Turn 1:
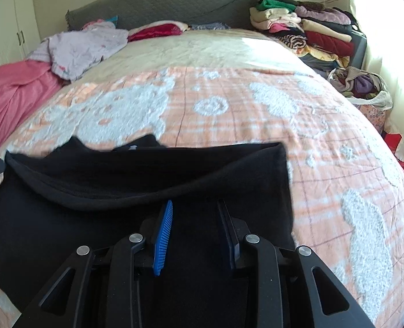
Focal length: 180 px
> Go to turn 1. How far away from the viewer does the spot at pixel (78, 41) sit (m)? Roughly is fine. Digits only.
0.59
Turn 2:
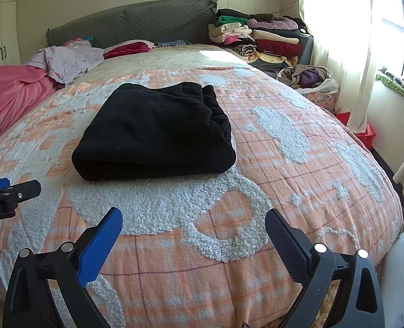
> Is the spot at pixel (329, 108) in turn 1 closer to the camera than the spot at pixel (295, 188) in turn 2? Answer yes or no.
no
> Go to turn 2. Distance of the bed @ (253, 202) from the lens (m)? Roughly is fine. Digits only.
0.19
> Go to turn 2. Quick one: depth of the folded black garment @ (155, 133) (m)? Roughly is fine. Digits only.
0.20
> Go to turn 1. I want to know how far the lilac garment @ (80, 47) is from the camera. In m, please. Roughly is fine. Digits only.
0.61
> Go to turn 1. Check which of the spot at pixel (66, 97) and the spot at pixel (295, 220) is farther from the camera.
spot at pixel (66, 97)
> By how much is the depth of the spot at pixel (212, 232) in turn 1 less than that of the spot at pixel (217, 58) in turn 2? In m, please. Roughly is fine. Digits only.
0.74
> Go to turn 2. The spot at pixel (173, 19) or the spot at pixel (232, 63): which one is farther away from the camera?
spot at pixel (173, 19)
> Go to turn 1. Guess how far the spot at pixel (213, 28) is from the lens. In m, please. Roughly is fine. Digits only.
1.24
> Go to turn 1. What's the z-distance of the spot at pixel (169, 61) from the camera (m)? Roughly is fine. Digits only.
0.53
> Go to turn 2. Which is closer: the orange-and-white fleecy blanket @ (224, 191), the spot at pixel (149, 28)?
orange-and-white fleecy blanket @ (224, 191)
